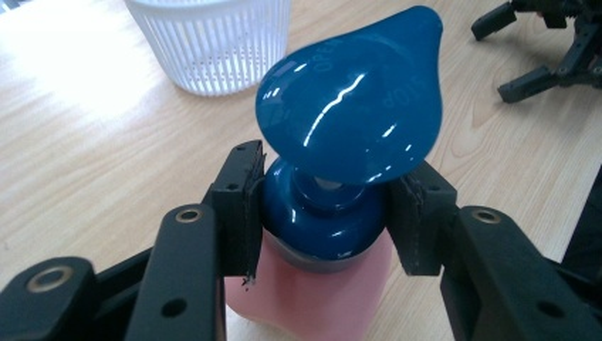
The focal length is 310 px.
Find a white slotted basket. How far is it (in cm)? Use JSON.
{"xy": [216, 39], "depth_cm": 23.9}
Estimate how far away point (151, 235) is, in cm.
22.6
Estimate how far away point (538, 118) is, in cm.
28.8
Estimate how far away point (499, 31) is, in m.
0.356
